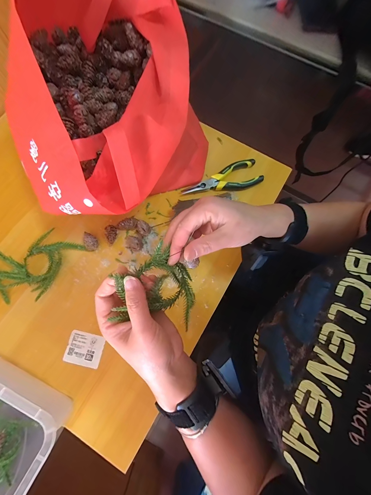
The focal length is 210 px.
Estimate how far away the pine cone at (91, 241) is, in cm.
38.5
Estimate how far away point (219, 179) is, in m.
0.415
